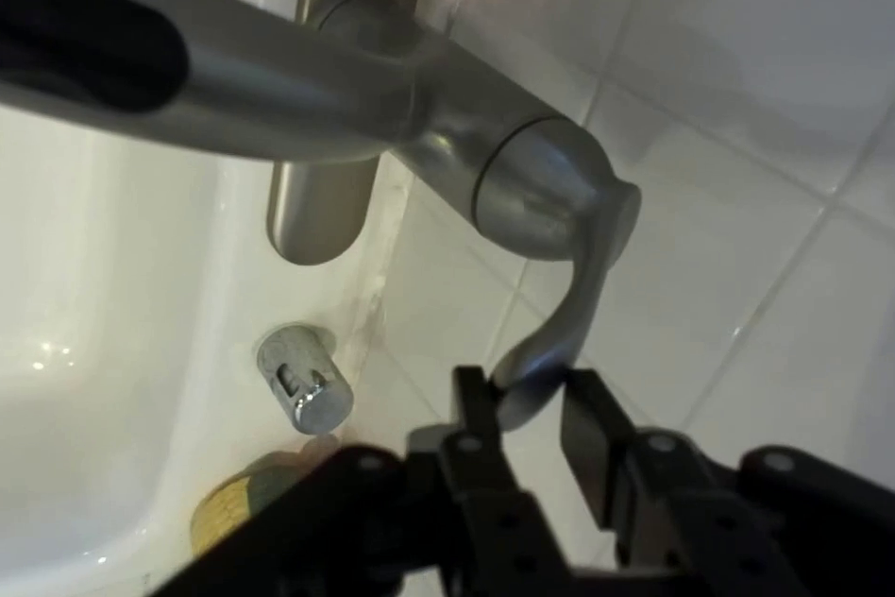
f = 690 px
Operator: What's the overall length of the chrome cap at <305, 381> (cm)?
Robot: roughly 7.6cm
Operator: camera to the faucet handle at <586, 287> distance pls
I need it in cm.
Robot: roughly 19.3cm
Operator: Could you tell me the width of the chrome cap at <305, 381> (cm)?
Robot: roughly 4.2cm
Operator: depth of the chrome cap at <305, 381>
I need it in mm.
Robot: roughly 427mm
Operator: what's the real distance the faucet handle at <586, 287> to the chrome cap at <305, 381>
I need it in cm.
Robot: roughly 26.3cm
